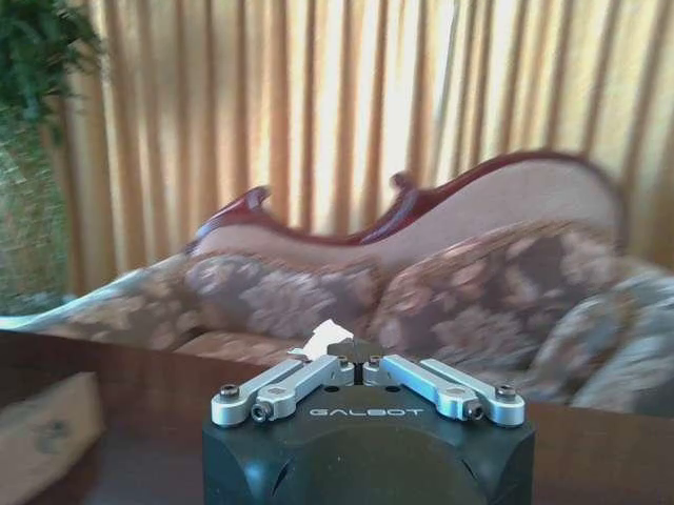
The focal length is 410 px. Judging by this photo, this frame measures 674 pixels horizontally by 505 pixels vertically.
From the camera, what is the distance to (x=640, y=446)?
37.1cm

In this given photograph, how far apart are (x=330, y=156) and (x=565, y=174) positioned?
3.547ft

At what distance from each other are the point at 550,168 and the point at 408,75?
843mm

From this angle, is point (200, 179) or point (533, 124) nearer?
point (533, 124)

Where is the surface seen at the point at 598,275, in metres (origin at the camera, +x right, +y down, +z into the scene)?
(0.792, 0.062, 1.222)

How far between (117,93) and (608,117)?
246.2 centimetres

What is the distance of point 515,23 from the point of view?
1.849 metres

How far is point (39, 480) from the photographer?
0.304 m

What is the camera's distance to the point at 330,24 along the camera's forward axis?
1954 mm

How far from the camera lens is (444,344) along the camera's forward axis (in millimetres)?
1294

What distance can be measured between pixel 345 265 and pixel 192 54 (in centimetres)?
146.1

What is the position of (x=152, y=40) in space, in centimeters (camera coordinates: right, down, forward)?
(-93.9, -111.1, 211.6)

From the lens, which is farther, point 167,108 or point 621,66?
point 167,108

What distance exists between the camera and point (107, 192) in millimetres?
2358

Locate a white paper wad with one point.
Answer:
(323,337)

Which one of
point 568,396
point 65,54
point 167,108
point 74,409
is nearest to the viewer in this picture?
point 74,409

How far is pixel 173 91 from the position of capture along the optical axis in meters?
2.167

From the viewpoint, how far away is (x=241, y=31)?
6.694 ft
